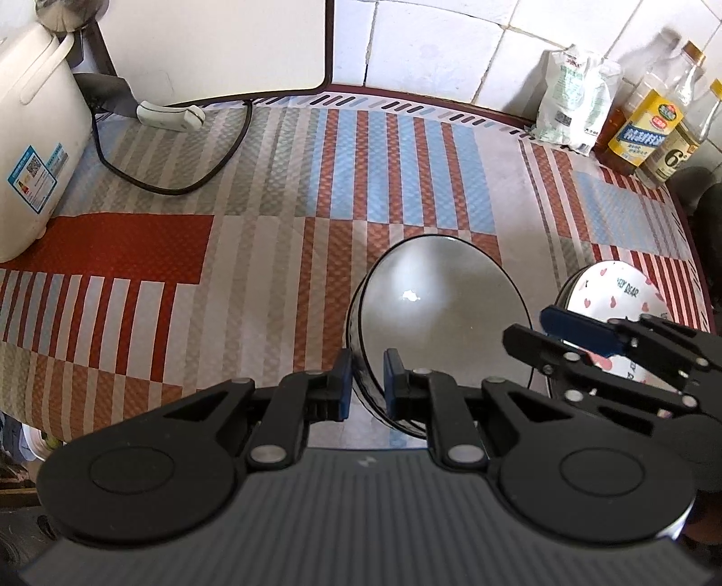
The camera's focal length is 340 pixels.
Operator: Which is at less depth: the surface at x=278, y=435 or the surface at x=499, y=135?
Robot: The surface at x=278, y=435.
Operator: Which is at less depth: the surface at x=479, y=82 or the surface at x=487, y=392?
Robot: The surface at x=487, y=392.
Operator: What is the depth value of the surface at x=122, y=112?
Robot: 321 millimeters.
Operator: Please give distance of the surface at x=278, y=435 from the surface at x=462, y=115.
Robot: 423 millimeters.
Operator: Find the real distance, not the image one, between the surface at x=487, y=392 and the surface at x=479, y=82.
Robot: 416 millimeters.
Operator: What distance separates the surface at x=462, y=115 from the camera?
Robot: 382 millimeters.
